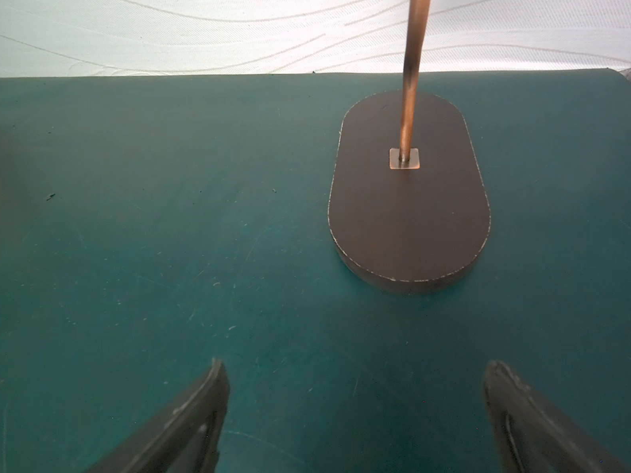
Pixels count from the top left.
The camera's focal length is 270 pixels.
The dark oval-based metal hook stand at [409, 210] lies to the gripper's right.
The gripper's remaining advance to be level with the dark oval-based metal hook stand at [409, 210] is 13.1 centimetres.
